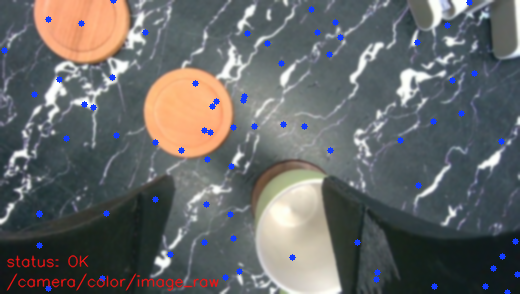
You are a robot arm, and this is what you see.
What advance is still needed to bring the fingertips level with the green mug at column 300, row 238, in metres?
about 0.016 metres
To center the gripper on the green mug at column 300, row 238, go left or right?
right
